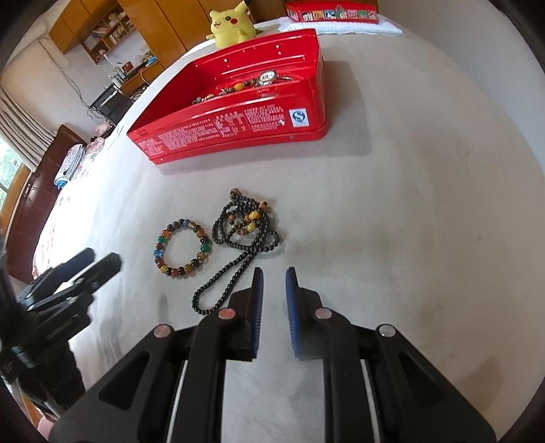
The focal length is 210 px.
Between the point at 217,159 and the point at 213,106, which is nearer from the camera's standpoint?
the point at 213,106

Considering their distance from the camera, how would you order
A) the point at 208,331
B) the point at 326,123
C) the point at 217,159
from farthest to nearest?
the point at 217,159
the point at 326,123
the point at 208,331

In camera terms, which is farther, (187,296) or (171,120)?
(171,120)

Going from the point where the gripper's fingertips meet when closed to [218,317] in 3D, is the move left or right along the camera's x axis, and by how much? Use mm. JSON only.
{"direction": "left", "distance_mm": 23}

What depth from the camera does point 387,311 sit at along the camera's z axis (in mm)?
115

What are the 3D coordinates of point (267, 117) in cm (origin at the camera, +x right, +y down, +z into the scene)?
(-0.6, -9.7, 17.6)

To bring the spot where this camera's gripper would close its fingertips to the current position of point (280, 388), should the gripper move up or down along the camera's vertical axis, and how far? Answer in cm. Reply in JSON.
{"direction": "down", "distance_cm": 7.8}

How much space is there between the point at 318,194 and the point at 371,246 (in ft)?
0.20

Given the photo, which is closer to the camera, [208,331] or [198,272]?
[208,331]

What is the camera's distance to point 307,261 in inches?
5.77

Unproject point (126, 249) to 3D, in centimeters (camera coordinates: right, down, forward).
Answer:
(-18.3, 3.3, 21.1)

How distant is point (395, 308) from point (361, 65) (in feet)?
1.14

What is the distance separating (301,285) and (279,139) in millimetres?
141

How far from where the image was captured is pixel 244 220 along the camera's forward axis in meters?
0.17

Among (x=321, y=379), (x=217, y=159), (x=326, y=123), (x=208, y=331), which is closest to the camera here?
(x=208, y=331)

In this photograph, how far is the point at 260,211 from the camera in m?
0.16

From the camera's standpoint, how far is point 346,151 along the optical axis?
0.584 feet

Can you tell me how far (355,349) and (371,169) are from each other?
150 mm

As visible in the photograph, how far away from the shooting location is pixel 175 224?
0.20m

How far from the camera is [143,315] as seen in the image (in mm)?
165

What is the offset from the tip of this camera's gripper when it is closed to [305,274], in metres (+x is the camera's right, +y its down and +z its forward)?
(0.021, 0.000, 0.014)

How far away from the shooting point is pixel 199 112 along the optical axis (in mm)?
176

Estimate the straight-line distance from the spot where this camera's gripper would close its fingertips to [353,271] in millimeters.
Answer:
54

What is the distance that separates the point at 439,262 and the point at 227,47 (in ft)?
1.42

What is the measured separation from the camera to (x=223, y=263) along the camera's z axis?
0.17 m

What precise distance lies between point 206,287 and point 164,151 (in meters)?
0.19

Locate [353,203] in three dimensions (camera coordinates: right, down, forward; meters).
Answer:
(0.063, -0.016, 0.155)
